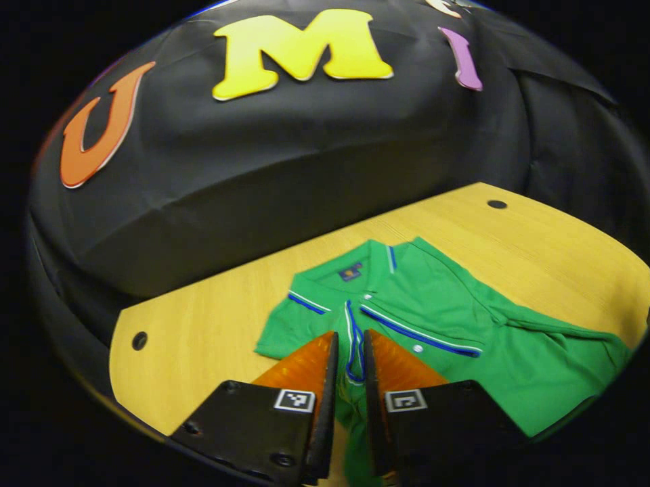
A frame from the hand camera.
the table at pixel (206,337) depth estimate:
9in
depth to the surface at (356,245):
14in
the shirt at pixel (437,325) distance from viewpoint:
7in
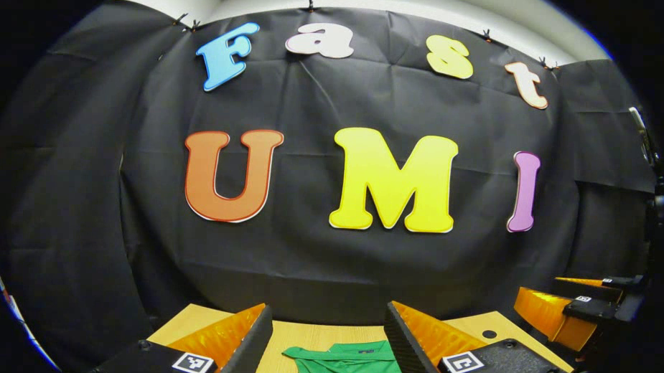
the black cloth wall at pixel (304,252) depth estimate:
22in
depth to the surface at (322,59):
24in
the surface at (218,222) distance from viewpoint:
22in
